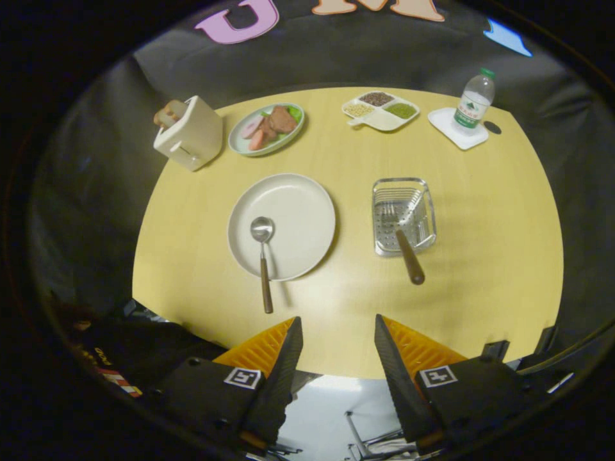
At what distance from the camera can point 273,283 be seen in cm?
35.8

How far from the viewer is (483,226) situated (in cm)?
27.7

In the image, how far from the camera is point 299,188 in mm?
398

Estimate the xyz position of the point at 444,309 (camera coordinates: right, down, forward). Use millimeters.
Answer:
(213, 146, 260)

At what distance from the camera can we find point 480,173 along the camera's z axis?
0.306 meters

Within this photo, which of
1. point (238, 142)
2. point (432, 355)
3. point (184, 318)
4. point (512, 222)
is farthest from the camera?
point (238, 142)

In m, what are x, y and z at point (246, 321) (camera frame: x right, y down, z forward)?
(-0.121, 0.190, 0.346)

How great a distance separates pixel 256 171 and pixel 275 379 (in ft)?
1.516

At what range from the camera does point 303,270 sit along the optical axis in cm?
33.5

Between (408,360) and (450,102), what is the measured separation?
0.687 m

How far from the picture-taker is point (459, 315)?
0.247 m

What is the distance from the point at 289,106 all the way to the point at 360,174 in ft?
1.101

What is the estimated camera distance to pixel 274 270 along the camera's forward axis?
360 millimetres

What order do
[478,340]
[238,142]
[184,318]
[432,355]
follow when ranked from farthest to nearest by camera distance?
[238,142] > [184,318] > [478,340] > [432,355]

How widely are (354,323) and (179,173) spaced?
0.683 meters

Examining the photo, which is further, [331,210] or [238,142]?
[238,142]

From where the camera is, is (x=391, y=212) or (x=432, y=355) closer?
(x=432, y=355)

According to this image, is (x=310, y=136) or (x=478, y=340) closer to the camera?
(x=478, y=340)

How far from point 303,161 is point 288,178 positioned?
70mm

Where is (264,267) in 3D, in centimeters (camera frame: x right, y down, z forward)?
(-7.2, 6.7, 33.3)

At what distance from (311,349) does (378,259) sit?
21.0cm

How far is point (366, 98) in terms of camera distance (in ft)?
1.454

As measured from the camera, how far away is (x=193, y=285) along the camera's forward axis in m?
0.406
